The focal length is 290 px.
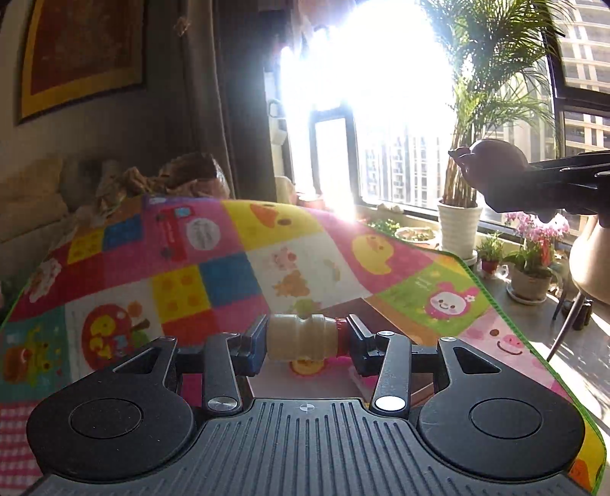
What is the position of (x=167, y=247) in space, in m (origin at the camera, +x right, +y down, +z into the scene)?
(-0.282, -0.010, 0.536)

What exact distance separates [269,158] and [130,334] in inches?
37.92

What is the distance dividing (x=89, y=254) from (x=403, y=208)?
2.426 m

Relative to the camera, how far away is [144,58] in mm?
959

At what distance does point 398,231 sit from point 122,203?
6.370 ft

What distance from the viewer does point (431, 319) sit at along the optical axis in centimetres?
47.5

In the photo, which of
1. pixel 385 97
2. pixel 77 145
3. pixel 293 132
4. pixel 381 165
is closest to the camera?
pixel 77 145

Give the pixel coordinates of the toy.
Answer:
(484, 163)

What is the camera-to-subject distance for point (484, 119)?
135.9cm

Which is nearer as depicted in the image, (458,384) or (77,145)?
(458,384)

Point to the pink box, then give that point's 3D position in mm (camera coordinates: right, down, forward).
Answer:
(312, 385), at (10, 178, 350)

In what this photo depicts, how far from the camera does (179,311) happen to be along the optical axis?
1.544 feet

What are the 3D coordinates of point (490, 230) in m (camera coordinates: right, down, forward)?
(1.345, -0.155, 1.760)

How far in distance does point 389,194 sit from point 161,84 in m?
2.256

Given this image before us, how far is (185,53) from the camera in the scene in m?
0.706

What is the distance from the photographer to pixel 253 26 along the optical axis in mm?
914

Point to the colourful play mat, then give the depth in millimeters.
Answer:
[228, 274], 539 millimeters

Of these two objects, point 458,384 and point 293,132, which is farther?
point 293,132

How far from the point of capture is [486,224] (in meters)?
1.804

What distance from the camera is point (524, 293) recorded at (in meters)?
1.252

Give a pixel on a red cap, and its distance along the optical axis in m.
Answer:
(343, 337), 0.128 m
